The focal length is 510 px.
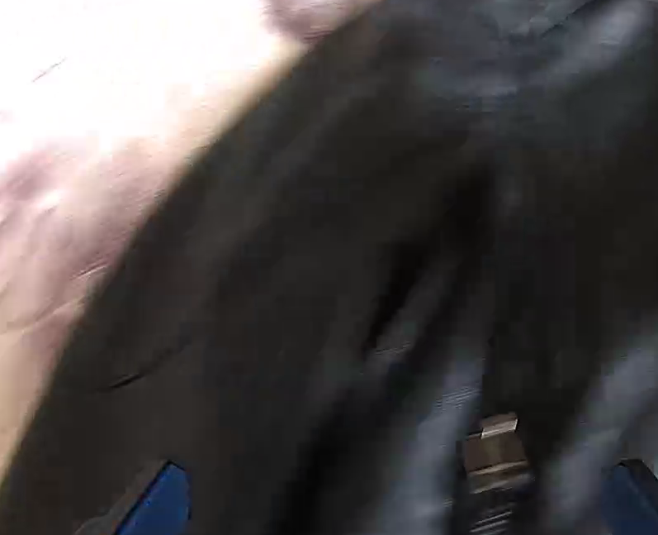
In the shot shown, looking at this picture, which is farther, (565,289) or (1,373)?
(1,373)

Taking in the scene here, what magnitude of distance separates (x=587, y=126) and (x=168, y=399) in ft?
0.57

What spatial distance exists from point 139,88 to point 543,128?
0.669 ft

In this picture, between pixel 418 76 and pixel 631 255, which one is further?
pixel 418 76

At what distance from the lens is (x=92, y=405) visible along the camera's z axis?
17.3 centimetres

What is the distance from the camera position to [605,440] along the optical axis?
4.68 inches

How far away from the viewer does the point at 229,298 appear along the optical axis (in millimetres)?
169

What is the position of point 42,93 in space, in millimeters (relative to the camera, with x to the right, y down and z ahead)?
(-197, -120, 291)

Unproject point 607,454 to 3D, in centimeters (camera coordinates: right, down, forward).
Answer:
(7.6, 5.1, 11.7)

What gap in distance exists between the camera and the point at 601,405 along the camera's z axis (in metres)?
0.12

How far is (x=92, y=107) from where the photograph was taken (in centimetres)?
25.9

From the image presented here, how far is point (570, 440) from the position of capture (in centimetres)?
12.2

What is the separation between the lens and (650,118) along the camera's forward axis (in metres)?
0.15

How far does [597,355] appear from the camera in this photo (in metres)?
0.13

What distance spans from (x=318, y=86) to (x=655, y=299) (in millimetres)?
150

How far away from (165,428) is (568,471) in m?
0.13

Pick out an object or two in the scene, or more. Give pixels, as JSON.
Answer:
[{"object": "black leather jacket", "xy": [471, 216]}]
